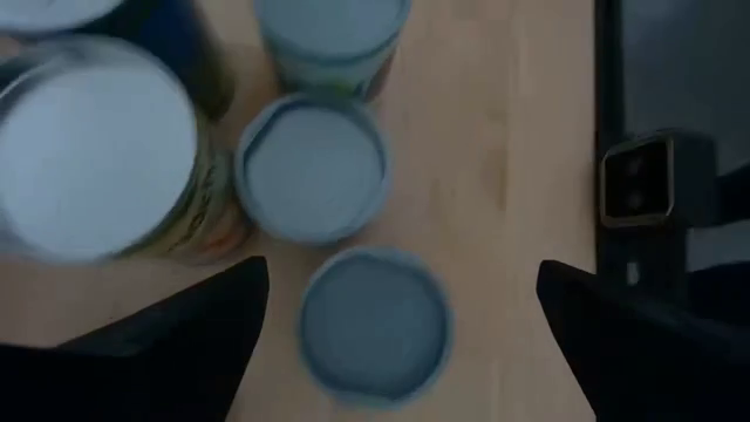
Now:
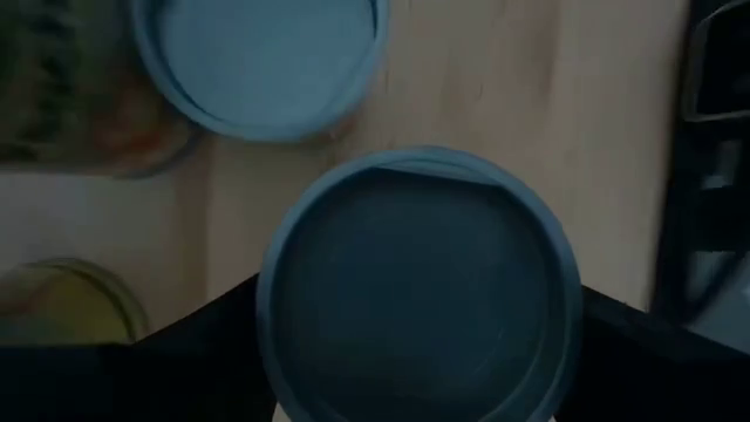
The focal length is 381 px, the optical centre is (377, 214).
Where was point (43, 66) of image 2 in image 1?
[198, 202]
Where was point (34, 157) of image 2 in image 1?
[171, 252]
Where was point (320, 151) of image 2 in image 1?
[337, 245]
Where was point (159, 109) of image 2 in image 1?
[237, 219]
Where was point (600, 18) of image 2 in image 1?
[536, 152]
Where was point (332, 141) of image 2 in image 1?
[346, 238]
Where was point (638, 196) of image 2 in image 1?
hidden
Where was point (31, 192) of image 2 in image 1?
[119, 274]
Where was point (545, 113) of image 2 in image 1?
[502, 217]
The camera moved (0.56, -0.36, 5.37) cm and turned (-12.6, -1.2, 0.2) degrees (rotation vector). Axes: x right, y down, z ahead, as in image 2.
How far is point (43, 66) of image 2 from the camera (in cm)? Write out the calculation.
Same point in image 1: (198, 202)
Lens distortion: small
Corrected for the turn = (198, 202) rotated by (12.6, 1.2, -0.2) degrees = (202, 117)
Parallax in x = 202 - 43 = 159 px
Pixels from centre = 202 - 377 = -175 px
Depth = (focal length * move right - pixels from centre * move ahead) / parallax = (381 * 0.56 - (-175) * 5.37) / 159 = (213.36 - (-939.75)) / 159 = 1153.11 / 159 = 7.3 cm
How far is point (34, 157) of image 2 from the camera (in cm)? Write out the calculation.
Same point in image 1: (171, 252)
Lens distortion: small
Corrected for the turn = (171, 252) rotated by (12.6, 1.2, -0.2) degrees = (181, 169)
Parallax in x = 181 - 34 = 147 px
Pixels from centre = 181 - 377 = -196 px
Depth = (focal length * move right - pixels from centre * move ahead) / parallax = (381 * 0.56 - (-196) * 5.37) / 147 = (213.36 - (-1052.52)) / 147 = 1265.88 / 147 = 8.6 cm
